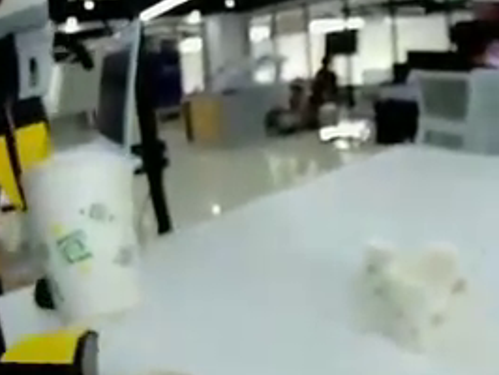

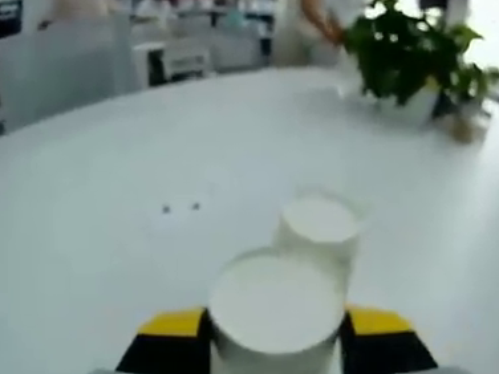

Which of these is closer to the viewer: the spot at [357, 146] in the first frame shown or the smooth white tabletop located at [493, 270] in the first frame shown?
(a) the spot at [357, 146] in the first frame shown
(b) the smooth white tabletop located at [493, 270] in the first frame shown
(b) the smooth white tabletop located at [493, 270] in the first frame shown
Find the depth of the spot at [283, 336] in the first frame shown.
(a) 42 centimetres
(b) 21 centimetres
(a) 42 centimetres
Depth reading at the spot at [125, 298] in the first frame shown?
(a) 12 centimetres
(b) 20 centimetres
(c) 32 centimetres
(b) 20 centimetres
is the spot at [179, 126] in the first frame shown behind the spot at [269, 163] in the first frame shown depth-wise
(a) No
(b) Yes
(b) Yes
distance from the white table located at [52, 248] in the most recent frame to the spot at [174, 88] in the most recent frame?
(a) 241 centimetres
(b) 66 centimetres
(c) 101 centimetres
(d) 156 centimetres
(b) 66 centimetres
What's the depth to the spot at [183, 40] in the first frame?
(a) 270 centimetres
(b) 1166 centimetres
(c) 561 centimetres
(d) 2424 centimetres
(c) 561 centimetres
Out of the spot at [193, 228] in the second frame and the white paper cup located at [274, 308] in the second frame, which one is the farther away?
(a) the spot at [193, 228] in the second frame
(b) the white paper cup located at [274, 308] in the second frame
(a) the spot at [193, 228] in the second frame
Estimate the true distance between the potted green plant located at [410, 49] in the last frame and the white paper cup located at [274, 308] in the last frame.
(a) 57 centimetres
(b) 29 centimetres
(a) 57 centimetres
